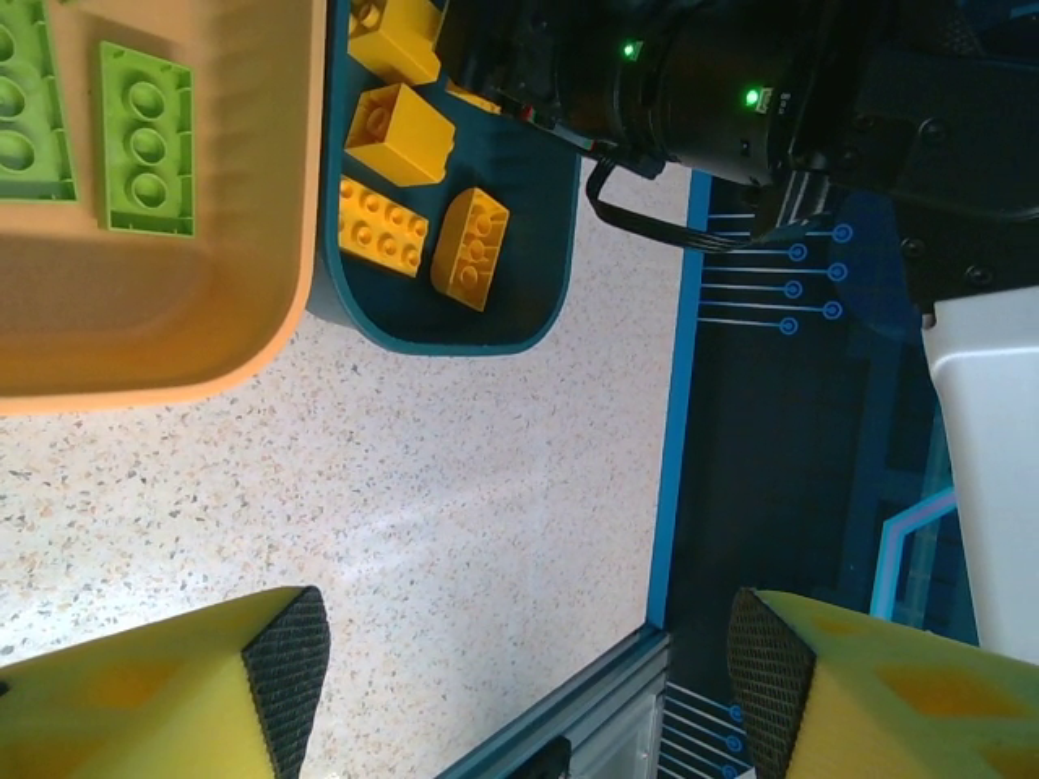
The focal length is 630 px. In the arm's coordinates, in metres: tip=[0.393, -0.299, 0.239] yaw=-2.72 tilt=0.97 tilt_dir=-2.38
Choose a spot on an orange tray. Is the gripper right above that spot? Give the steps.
Orange tray: at (163, 323)
Going straight down, the gripper lands at: (28, 413)
Offset right in the picture ≈ 0.046 m
Offset up in the picture ≈ 0.030 m
Picture right, in the arm's axes = (cos(yaw), sin(yaw)) = (cos(-2.72), sin(-2.72)) = (-0.912, -0.409)
Picture up, in the arm's axes = (-sin(yaw), cos(yaw)) = (0.409, -0.912)
Move = offset right * picture right + offset up * picture up = 0.046 * (-0.912, -0.409) + 0.030 * (0.409, -0.912) = (-0.030, -0.046) m
Goal = tip + move = (0.393, -0.299) + (-0.030, -0.046) = (0.363, -0.345) m
Distance to move = sqrt((-0.030)^2 + (-0.046)^2) = 0.055 m
Lined up (within 0.02 m)? 0.055 >= 0.02, so no
